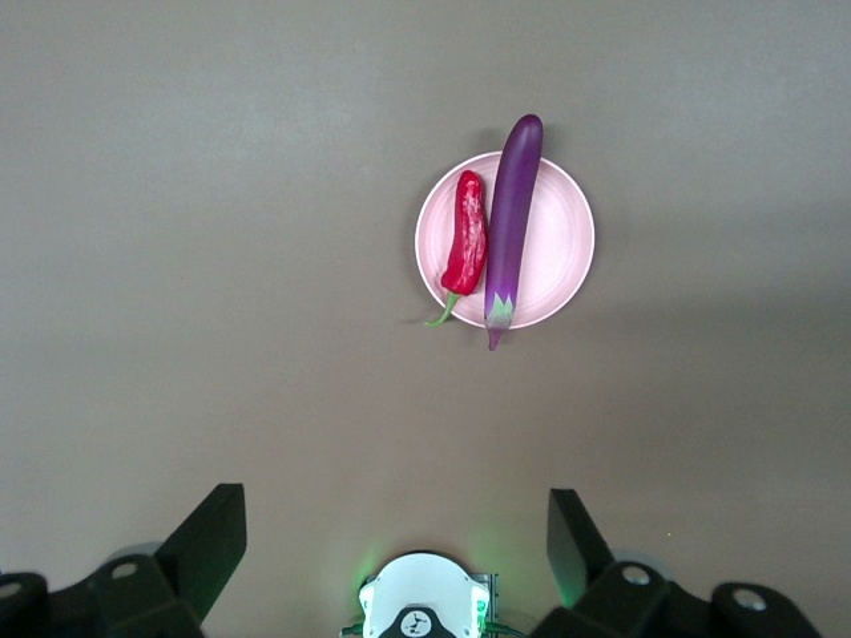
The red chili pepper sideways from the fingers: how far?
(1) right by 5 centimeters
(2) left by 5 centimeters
(1) right by 5 centimeters
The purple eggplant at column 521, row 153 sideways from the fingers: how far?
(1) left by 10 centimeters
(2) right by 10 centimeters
(2) right by 10 centimeters
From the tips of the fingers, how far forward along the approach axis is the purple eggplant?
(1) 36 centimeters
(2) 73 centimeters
(1) 36 centimeters
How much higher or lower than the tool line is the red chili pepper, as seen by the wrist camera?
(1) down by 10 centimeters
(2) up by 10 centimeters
(2) up by 10 centimeters
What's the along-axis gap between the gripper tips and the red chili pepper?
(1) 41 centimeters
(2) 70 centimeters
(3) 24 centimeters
(1) 41 centimeters
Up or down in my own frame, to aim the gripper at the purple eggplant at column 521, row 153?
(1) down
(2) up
(2) up
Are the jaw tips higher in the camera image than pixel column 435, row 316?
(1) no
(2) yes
(1) no
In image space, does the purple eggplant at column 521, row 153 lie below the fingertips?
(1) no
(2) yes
(1) no
